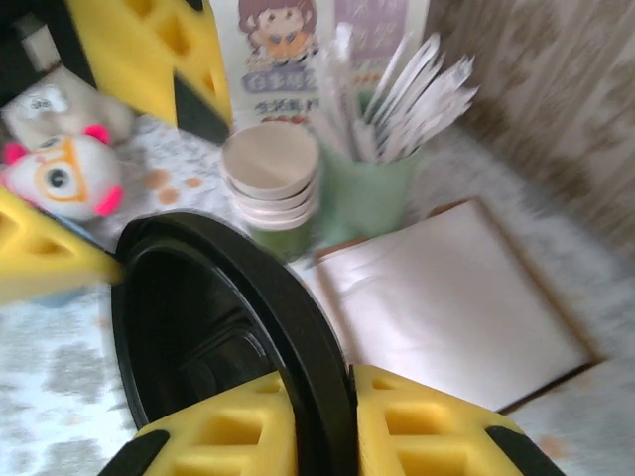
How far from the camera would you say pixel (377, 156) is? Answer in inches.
Roughly 13.5 in
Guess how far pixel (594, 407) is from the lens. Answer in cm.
Roughly 37.7 cm
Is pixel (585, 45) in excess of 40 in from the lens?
No
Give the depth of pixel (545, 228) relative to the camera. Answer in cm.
Roughly 49.6 cm
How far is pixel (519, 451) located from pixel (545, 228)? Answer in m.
Roughly 0.512 m
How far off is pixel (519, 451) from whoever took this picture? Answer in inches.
Roughly 2.2 in
